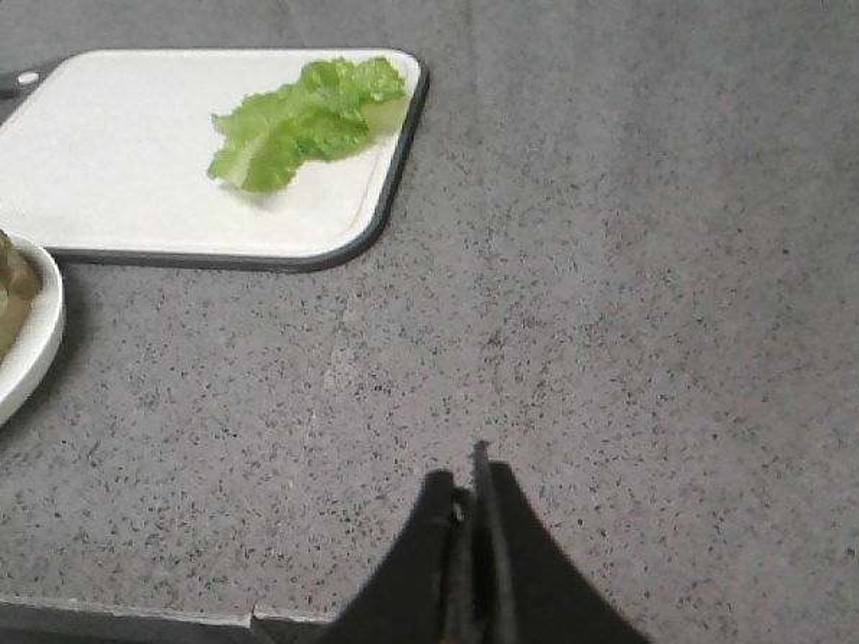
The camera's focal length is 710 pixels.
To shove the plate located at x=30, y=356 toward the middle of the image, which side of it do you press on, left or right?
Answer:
Left.
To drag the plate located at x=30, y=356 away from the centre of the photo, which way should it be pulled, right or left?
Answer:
Left.
